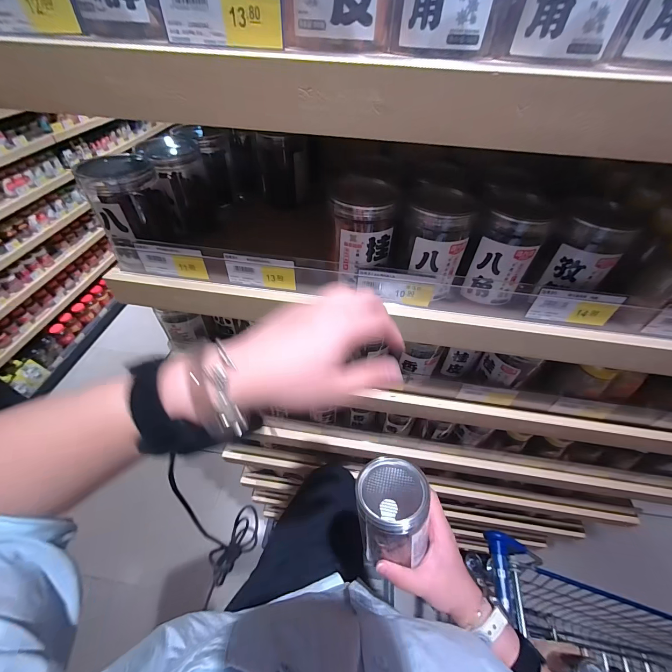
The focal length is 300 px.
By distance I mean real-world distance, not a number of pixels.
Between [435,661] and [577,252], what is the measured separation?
0.356 metres

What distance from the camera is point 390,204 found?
0.288 m

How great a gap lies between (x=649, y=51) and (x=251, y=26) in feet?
0.817

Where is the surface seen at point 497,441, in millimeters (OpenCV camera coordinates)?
(308, 202, 580)

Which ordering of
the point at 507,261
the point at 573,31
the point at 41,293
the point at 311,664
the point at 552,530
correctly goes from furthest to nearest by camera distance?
the point at 41,293 → the point at 552,530 → the point at 507,261 → the point at 311,664 → the point at 573,31

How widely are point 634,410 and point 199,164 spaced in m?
0.684

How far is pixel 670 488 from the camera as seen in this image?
0.572 meters

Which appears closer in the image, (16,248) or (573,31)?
(573,31)

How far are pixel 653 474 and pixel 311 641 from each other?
0.696 metres

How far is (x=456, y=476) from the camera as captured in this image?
0.702m

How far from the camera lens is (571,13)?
0.566 feet

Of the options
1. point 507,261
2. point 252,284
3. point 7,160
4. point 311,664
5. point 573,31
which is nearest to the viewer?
point 573,31

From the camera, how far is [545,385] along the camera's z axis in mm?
458

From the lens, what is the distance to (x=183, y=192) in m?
0.390

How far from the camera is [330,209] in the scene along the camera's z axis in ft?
0.973

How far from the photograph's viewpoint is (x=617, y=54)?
0.655 ft

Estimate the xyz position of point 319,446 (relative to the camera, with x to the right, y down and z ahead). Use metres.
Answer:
(-0.035, 0.236, 0.648)

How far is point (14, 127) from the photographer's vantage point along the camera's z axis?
156.2 cm

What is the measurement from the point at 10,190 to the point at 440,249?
231.9 centimetres

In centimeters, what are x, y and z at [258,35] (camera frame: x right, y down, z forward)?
(-5.0, -19.3, 19.4)

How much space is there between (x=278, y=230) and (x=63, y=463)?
39.6 centimetres

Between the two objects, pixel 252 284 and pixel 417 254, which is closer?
pixel 417 254

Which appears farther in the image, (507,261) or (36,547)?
(507,261)
